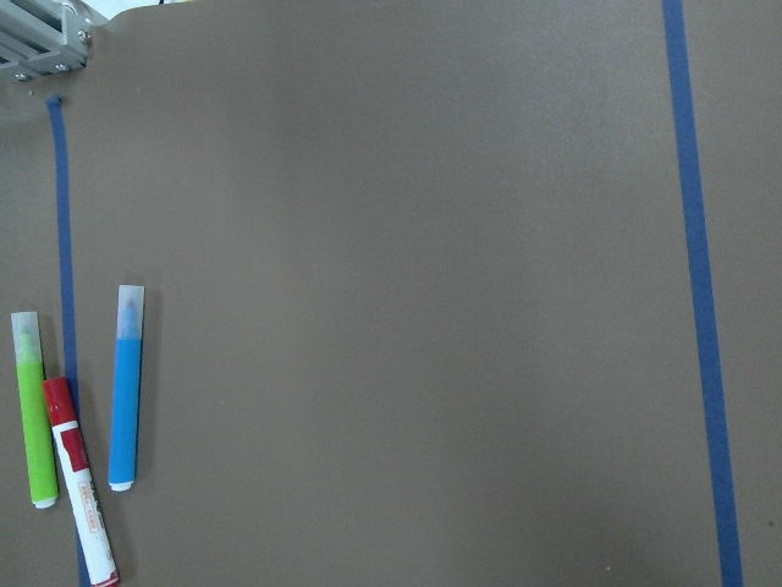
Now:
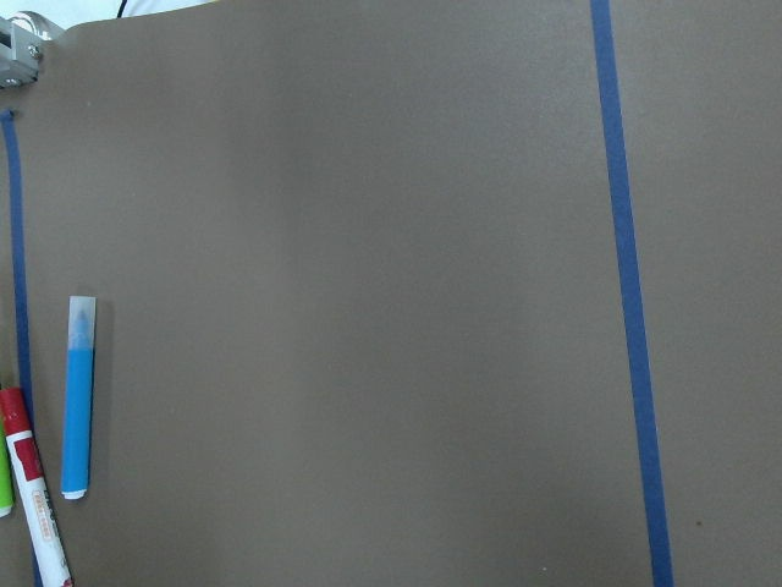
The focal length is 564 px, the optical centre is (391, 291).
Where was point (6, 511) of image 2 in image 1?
[51, 502]
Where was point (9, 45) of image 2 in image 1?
[59, 30]
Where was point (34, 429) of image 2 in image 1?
[80, 420]
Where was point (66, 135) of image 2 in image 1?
[114, 122]
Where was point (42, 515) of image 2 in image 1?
[88, 506]
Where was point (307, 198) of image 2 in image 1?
[362, 187]
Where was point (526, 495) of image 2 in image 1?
[589, 493]
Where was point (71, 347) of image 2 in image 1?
[120, 337]
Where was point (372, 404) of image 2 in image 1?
[428, 398]
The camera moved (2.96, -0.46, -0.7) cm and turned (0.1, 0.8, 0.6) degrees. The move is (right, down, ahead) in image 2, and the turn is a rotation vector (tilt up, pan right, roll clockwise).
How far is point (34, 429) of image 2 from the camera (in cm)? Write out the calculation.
Same point in image 1: (80, 420)
Lens distortion: small
Corrected for the turn = (80, 420) rotated by (-0.1, -0.8, -0.6) degrees = (71, 425)
Shift in x = 71 − 34 = 37 px
Pixels from centre = 71 − 391 = -320 px
Depth = (focal length × move right − pixels from centre × move ahead) ÷ shift = (564 × 2.96 − (-320) × (-0.7)) ÷ 37 = (1669.44 − 224) ÷ 37 = 1445.44 ÷ 37 = 39.1 cm
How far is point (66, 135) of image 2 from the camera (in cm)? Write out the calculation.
Same point in image 1: (114, 122)
Lens distortion: small
Corrected for the turn = (114, 122) rotated by (-0.1, -0.8, -0.6) degrees = (103, 125)
Shift in x = 103 − 66 = 37 px
Pixels from centre = 103 − 391 = -288 px
Depth = (focal length × move right − pixels from centre × move ahead) ÷ shift = (564 × 2.96 − (-288) × (-0.7)) ÷ 37 = (1669.44 − 201.6) ÷ 37 = 1467.84 ÷ 37 = 39.7 cm
